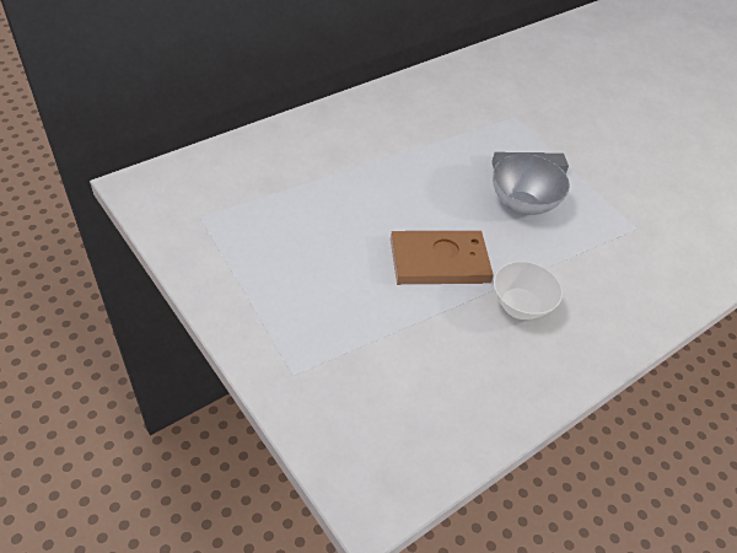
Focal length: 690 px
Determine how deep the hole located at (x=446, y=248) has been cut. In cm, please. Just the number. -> 0.5
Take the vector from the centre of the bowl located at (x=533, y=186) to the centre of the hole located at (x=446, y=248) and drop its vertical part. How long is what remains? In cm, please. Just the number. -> 16.5
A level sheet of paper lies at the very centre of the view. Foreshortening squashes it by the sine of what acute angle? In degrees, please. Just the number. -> 49
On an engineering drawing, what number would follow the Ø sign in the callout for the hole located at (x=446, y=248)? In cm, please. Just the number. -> 3.5
